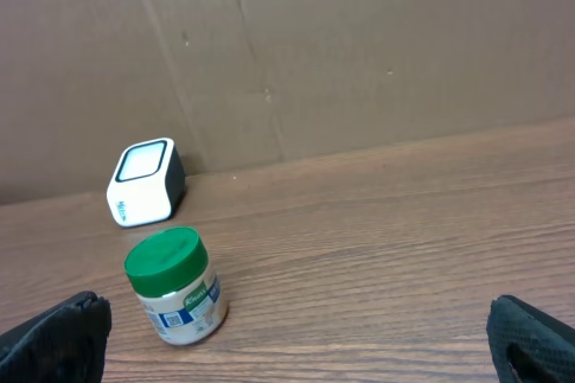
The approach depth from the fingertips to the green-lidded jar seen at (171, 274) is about 0.170 meters.
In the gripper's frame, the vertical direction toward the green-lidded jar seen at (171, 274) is down.
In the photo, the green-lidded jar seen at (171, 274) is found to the left of the gripper.
